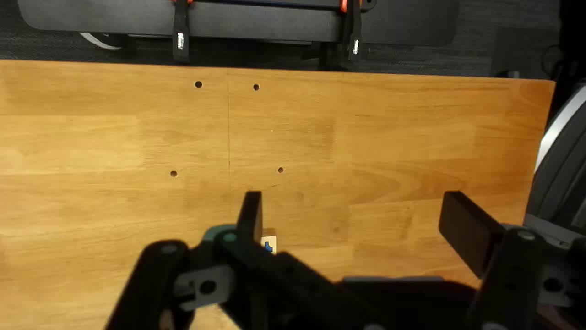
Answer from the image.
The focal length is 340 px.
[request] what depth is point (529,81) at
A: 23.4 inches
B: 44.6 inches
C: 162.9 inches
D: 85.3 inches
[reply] A
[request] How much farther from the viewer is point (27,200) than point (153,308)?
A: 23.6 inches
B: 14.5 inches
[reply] B
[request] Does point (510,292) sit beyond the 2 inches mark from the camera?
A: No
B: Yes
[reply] B
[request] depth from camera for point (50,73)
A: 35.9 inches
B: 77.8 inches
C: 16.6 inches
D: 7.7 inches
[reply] C
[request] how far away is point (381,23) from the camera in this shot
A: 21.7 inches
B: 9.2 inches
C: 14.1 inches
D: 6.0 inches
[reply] A
